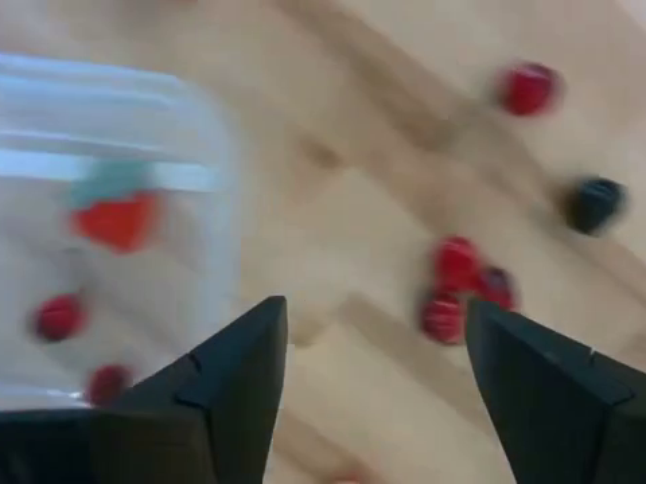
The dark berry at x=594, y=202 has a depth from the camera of 20.3 centimetres.
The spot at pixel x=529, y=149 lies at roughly 21.2 centimetres from the camera.
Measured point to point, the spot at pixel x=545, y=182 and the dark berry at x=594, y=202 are 2.4 centimetres apart.
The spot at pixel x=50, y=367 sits 23.5 centimetres from the camera.
